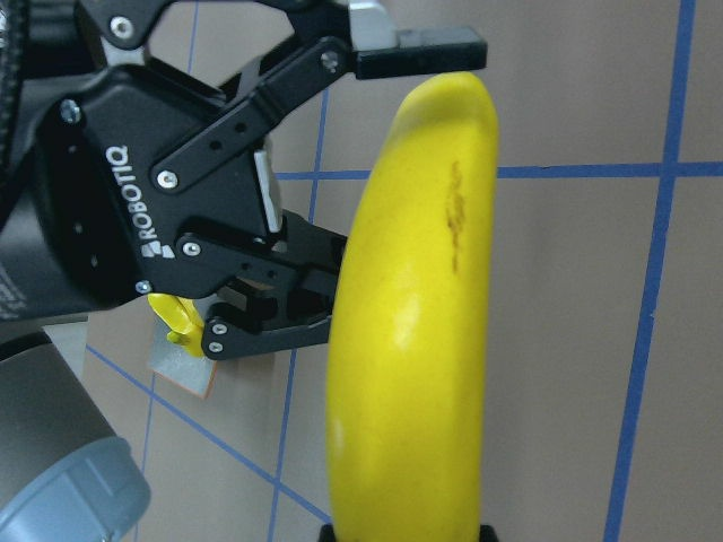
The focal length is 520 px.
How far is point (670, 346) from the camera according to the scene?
0.364 meters

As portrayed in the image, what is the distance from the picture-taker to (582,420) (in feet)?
1.326

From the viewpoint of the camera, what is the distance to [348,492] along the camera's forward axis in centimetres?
12.6

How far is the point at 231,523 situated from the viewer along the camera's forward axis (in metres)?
0.755

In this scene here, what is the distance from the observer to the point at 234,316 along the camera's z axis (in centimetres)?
21.2

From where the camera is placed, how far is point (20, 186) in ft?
0.515

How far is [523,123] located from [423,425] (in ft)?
1.295

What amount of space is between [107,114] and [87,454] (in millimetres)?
210

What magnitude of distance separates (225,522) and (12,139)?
745 mm

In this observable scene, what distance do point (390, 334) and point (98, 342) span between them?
1258 mm

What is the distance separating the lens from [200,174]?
169 mm

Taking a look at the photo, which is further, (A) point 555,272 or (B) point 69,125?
(A) point 555,272

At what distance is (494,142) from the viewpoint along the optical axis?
15.0 centimetres

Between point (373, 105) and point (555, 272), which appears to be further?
point (373, 105)

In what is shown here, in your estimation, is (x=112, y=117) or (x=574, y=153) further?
(x=574, y=153)

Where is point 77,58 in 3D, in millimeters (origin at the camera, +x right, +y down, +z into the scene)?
(-89, -66, 162)

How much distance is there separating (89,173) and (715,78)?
39.0 cm

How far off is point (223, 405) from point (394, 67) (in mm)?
728

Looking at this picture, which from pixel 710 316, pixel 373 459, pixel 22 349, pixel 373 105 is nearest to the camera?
pixel 373 459

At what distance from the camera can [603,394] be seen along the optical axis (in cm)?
39.4

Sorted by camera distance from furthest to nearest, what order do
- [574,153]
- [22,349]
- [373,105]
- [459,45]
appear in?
[373,105] → [574,153] → [22,349] → [459,45]

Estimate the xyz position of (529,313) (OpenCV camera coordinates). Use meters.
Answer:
(0.142, 0.038, 0.442)

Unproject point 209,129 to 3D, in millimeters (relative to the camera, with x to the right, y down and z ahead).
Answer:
(-47, -43, 160)
